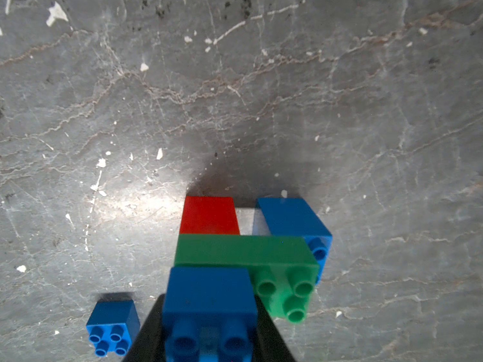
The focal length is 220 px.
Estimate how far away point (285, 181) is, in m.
0.142
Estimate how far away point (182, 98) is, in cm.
12.2
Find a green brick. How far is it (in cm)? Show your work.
Position in the image: (278, 260)
Edge pixels: (177, 244), (313, 285)
Apparent size = sqrt((313 - 177)**2 + (285 - 244)**2) = 142 px
True size ~ 6.1 cm
Distance = focal length * true size / apparent size = 220 * 6.1 / 142 = 9.5 cm
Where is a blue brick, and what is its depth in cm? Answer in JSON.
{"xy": [113, 325], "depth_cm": 16.7}
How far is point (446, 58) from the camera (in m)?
0.115
